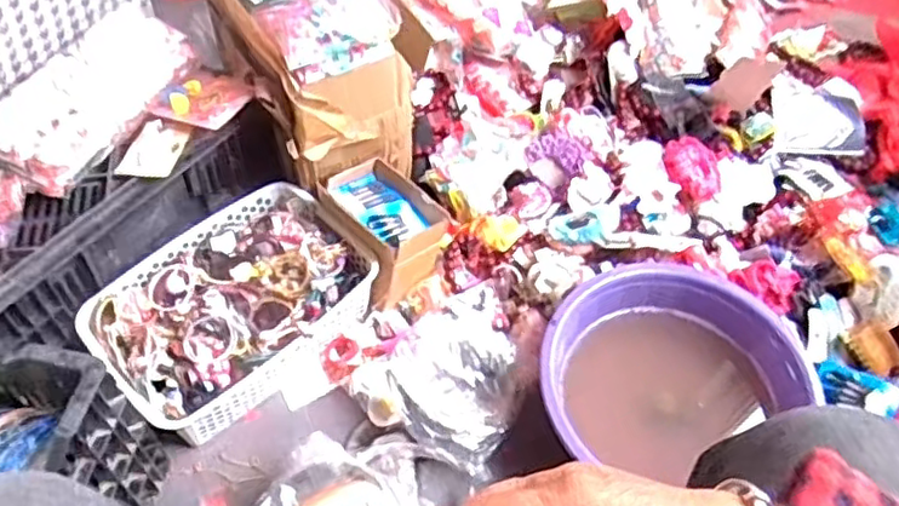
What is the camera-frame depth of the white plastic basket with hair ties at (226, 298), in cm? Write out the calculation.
Edge pixels: (122, 392), (345, 229)
Real size across the line of sight ≈ 31.6 cm
Size in pixels = √((345 - 122)² + (392 - 229)²) = 276 px
Focal length ≈ 760 px
Distance = focal length · real size / size in pixels = 760 · 31.6 / 276 = 87.0 cm
